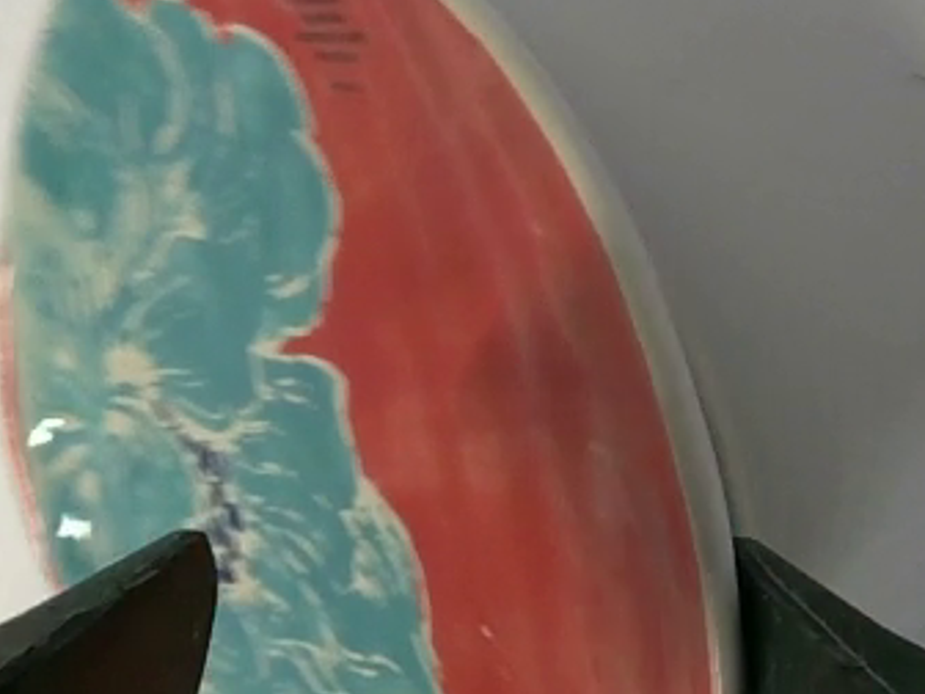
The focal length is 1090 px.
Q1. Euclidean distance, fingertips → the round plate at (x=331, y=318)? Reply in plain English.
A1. The round plate at (x=331, y=318) sits 6.0cm from the gripper's fingertips.

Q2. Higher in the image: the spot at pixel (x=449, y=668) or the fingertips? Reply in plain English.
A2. In the image, the fingertips appear higher than the spot at pixel (x=449, y=668).

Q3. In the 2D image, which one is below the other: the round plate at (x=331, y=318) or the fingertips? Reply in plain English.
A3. The fingertips appear below the round plate at (x=331, y=318) in the 2D image.

